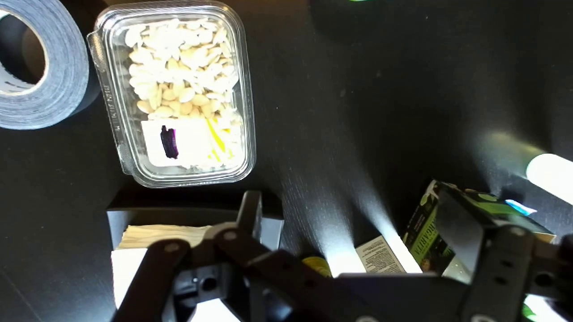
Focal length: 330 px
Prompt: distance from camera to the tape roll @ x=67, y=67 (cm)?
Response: 32.1

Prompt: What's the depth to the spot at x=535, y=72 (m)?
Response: 0.434

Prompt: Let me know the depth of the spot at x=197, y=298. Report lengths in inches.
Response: 4.5

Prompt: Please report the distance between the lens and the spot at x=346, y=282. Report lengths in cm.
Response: 9.2

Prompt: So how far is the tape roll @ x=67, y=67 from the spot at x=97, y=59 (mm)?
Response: 32

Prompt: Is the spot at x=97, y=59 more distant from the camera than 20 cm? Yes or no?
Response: Yes

